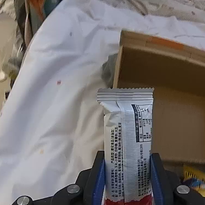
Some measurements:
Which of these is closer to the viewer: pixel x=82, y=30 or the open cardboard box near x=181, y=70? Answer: The open cardboard box near x=181, y=70
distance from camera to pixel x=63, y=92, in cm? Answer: 38.0cm
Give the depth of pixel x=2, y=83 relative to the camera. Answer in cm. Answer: 110.4cm
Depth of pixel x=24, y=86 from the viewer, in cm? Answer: 35.2cm
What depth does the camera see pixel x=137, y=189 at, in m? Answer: 0.102m
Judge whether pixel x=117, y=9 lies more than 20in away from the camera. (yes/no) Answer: Yes
